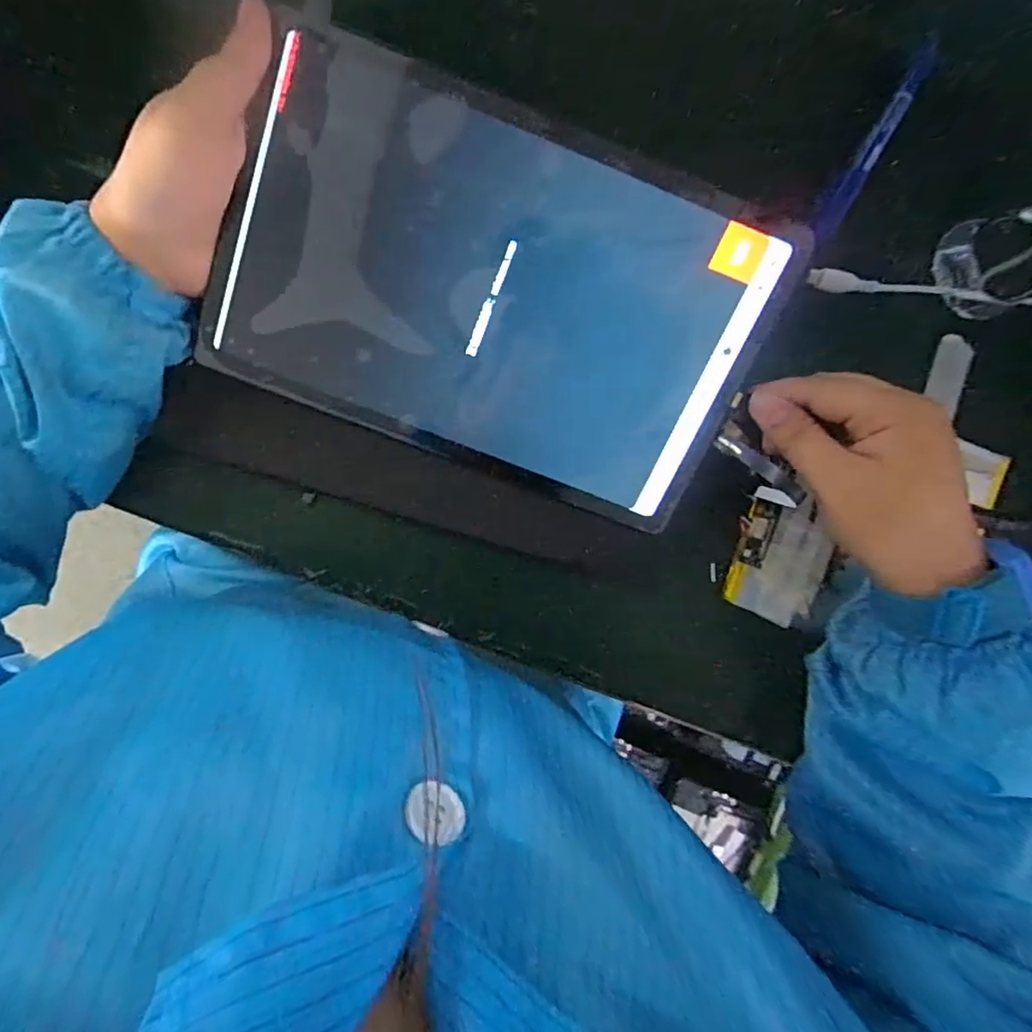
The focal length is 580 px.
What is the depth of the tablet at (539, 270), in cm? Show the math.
Endpoints: (243, 169), (742, 379)
Physical span ≈ 24.4 cm
Apparent span = √((742 − 243)² + (379 − 169)²) = 541 px
Distance from the camera = focal length × physical span / apparent span = 580 × 24.4 / 541 = 26.2 cm
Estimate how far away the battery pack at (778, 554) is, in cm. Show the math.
Endpoints: (808, 497), (772, 624)
Physical span ≈ 7.0 cm
Apparent span = √((808 − 772)² + (624 − 497)²) = 132 px
Distance from the camera = focal length × physical span / apparent span = 580 × 7.0 / 132 = 30.8 cm
